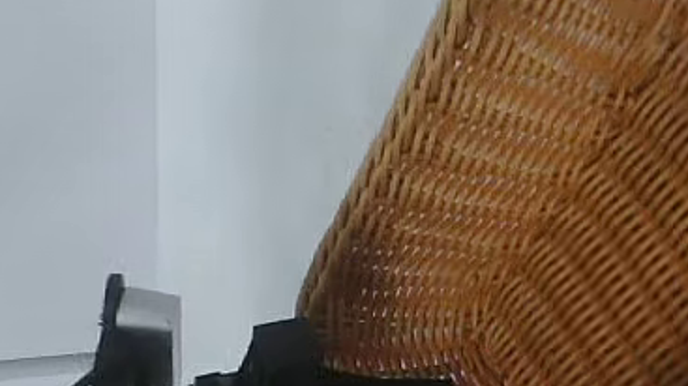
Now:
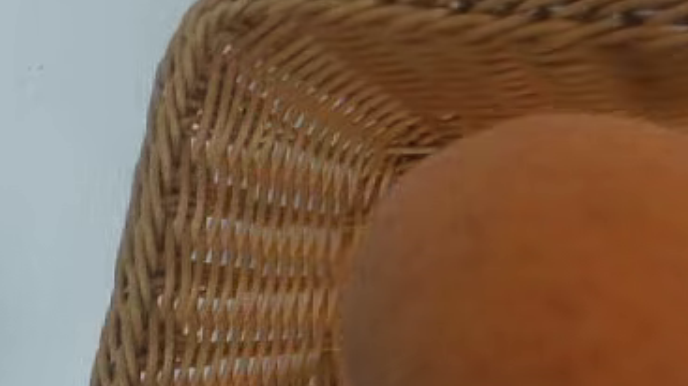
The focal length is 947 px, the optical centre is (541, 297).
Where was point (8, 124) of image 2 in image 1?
[316, 190]
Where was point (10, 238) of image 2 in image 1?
hidden
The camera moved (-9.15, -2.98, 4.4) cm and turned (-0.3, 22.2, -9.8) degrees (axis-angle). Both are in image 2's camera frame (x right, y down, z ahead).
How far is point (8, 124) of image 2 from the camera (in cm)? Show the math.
Same point in image 1: (316, 190)
Lens distortion: too large to triangulate
Estimated depth ≈ 47.0 cm
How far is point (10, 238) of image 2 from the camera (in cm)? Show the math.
Same point in image 1: hidden, so can't triangulate
Estimated depth ≈ 46.7 cm
